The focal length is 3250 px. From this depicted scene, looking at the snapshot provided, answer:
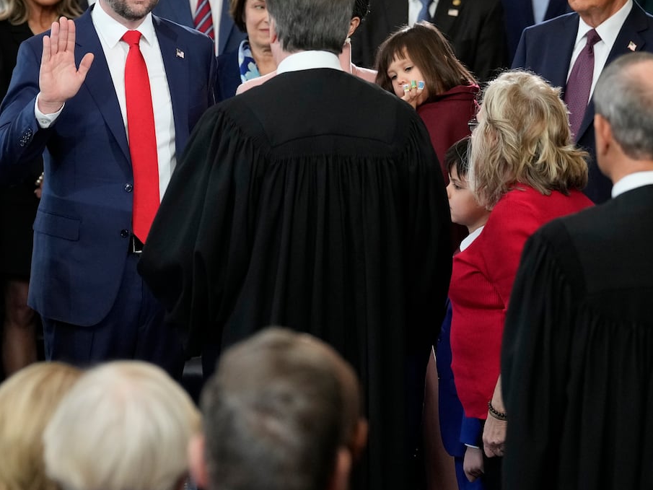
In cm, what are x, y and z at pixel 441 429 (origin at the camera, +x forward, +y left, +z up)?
(975, -35, -55)

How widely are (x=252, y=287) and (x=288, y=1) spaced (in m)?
0.70

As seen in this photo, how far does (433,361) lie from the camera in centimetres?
1047

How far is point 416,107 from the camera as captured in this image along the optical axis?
1085 centimetres

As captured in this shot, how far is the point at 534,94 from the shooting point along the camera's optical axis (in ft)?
27.1

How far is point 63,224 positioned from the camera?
9.26 meters

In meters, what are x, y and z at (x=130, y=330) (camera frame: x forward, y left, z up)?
(9.35, 0.57, -0.25)

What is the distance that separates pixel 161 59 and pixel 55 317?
845mm

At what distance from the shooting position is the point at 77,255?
9.27m

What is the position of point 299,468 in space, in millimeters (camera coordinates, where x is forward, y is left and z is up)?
(4225, 35, -291)

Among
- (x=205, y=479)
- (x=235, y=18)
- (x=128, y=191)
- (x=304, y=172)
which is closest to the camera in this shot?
(x=205, y=479)

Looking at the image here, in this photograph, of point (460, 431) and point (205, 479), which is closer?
point (205, 479)

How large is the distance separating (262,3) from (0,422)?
684 centimetres

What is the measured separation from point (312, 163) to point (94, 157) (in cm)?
154

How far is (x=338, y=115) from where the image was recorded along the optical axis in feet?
26.0

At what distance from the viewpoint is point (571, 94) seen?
1106 cm

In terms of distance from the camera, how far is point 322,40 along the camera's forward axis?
25.9 ft

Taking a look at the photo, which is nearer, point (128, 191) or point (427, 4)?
point (128, 191)

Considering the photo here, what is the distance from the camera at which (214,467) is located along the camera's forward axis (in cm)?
426

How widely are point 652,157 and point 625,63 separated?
0.70ft

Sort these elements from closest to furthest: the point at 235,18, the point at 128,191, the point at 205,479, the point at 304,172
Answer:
the point at 205,479
the point at 304,172
the point at 128,191
the point at 235,18

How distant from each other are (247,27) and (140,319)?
8.95ft

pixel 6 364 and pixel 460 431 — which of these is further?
pixel 6 364
